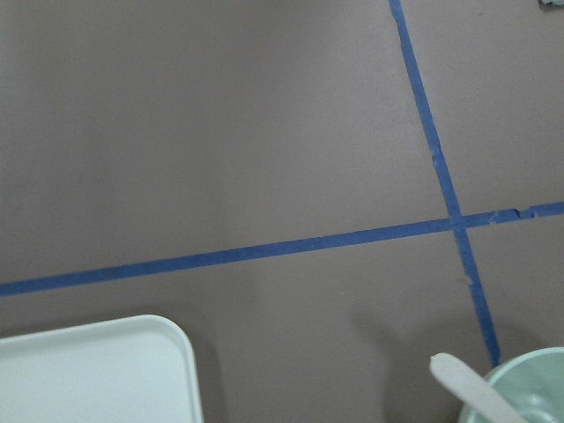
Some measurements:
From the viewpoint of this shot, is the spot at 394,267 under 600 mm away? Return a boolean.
true
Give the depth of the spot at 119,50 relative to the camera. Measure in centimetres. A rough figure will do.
about 36 cm
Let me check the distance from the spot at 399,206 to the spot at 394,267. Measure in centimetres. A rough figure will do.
about 5 cm
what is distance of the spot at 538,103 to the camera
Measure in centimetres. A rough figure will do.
about 34 cm
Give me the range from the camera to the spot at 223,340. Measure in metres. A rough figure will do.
about 0.30 m
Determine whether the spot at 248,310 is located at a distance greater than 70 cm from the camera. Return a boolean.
false
